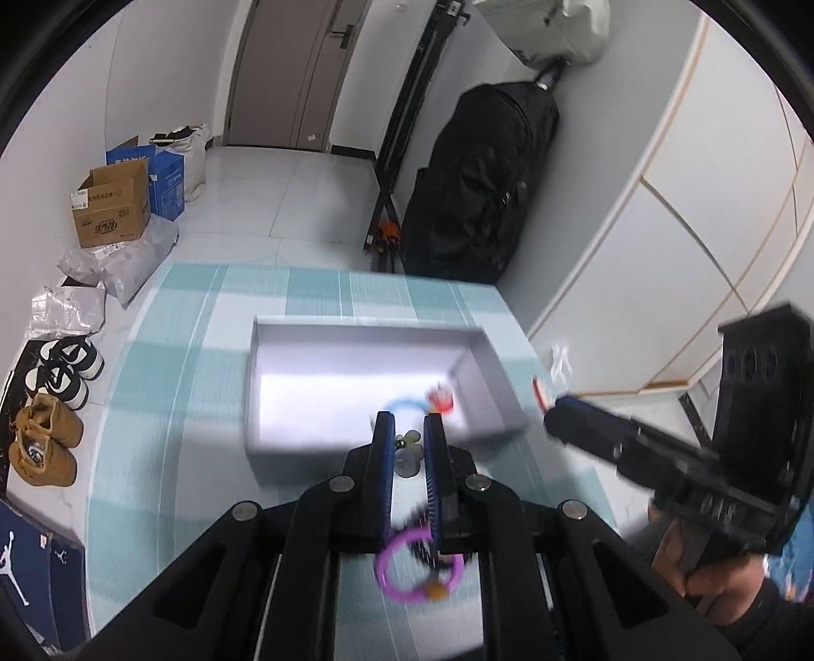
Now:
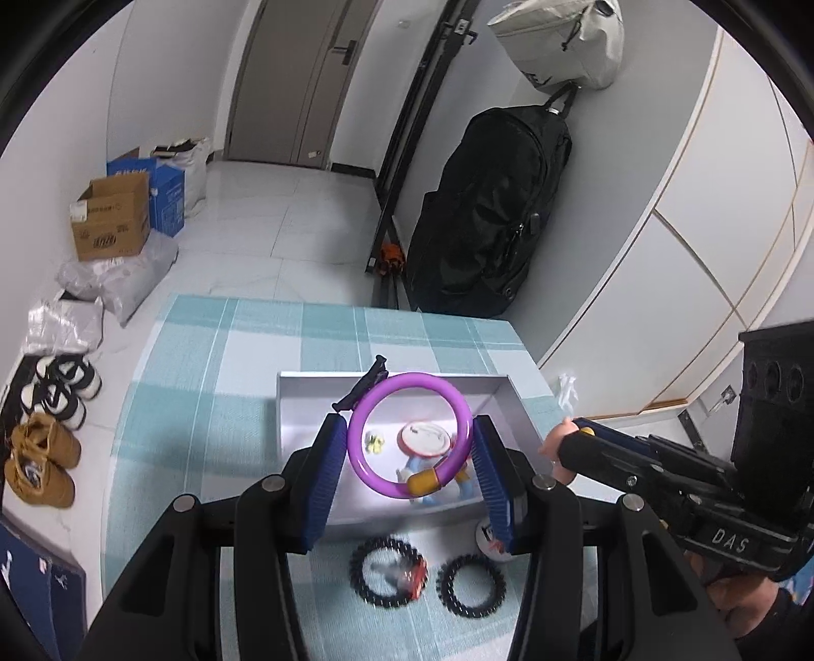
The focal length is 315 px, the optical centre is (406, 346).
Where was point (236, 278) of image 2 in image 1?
[235, 258]
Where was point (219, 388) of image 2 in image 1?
[205, 347]
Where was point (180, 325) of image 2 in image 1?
[173, 290]
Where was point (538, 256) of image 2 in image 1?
[528, 227]
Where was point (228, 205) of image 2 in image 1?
[228, 189]
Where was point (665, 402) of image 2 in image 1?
[665, 383]
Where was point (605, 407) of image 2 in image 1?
[601, 384]
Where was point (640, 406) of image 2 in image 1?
[638, 385]
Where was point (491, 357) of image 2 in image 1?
[474, 318]
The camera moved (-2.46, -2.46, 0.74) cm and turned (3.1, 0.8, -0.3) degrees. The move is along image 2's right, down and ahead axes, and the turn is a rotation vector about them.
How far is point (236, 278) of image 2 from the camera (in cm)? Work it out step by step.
Match in image 1: (235, 258)
Lens distortion: too large to triangulate
Depth: about 96.1 cm
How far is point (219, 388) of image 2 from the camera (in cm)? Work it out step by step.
Match in image 1: (205, 347)
Lens distortion: too large to triangulate
Depth: about 22.7 cm
